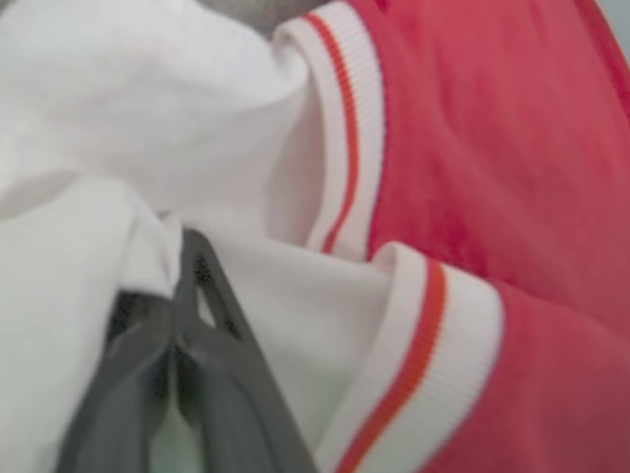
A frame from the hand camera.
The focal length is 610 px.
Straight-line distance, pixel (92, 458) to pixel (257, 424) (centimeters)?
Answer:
About 1.8 cm.
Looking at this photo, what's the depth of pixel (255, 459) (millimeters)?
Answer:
About 66 mm.
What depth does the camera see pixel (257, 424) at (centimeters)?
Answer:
About 6.9 cm.
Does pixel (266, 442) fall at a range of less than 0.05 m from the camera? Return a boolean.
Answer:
False
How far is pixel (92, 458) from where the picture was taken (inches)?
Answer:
About 2.4 in.
